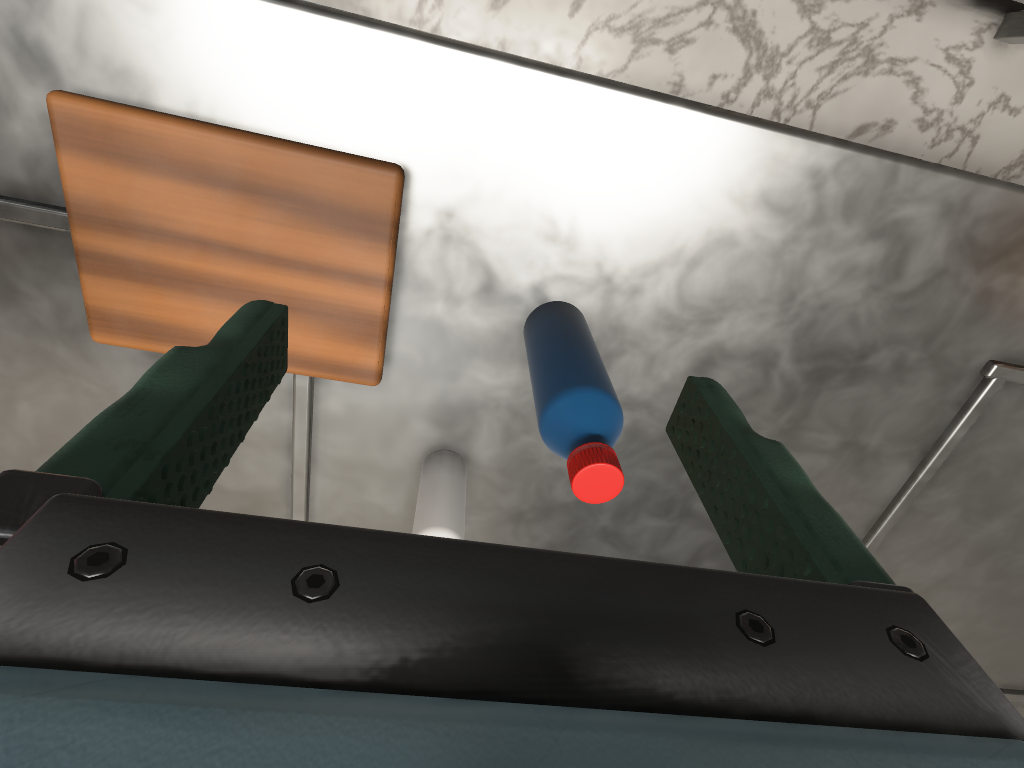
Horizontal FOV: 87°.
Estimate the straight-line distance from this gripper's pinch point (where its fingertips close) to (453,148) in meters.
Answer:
0.33

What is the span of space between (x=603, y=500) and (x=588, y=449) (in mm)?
33

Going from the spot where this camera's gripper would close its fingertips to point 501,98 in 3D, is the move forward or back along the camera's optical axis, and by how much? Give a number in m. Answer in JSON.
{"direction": "forward", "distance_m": 0.259}

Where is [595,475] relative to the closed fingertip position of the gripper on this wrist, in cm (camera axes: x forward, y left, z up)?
(16.4, -5.5, -5.7)

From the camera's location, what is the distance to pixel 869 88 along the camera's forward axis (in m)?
1.21

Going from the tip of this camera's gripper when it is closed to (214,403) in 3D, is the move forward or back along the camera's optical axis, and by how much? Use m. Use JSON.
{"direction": "back", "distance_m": 0.051}

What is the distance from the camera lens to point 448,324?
1.652 feet

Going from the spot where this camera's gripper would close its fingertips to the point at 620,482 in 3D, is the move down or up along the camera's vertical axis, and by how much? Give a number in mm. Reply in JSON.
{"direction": "down", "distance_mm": 62}

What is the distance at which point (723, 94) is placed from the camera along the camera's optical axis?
3.932 feet

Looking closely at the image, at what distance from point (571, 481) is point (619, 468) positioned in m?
0.03

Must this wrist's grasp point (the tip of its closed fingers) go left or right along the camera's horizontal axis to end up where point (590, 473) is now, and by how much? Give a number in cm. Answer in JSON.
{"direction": "right", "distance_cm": 5.1}

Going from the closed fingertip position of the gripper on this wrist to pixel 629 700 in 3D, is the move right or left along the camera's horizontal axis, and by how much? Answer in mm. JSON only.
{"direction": "right", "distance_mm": 17}

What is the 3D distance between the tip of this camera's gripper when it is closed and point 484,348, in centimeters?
36.7

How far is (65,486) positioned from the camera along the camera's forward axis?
2.80 inches

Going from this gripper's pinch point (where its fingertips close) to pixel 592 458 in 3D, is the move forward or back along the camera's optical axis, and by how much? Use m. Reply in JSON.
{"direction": "forward", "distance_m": 0.165}

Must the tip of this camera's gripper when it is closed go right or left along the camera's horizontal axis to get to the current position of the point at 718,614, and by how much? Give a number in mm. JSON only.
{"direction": "right", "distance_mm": 30}

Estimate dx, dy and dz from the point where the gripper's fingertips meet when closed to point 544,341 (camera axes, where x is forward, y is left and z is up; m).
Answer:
(0.281, -0.032, 0.031)

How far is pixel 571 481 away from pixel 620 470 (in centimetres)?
3.0

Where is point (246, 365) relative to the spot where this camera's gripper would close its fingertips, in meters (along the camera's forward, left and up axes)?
(-0.039, 0.051, 0.001)

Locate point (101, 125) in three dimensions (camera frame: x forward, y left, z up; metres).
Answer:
(0.383, 0.292, 0.184)
